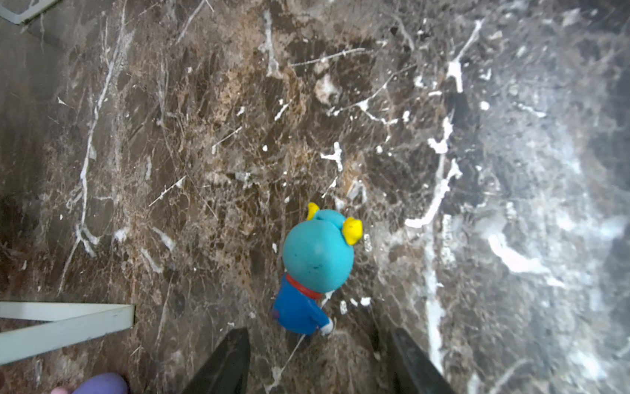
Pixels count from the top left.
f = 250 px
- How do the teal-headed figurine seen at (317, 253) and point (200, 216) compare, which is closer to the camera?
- The teal-headed figurine seen at (317, 253)
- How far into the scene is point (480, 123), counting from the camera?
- Roughly 10.4 centimetres
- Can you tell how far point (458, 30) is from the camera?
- Roughly 11.2 centimetres
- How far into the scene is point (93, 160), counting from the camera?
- Roughly 19.7 centimetres
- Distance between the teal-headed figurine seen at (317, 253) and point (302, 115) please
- Roughly 7.4 centimetres
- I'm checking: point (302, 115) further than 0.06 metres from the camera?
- Yes
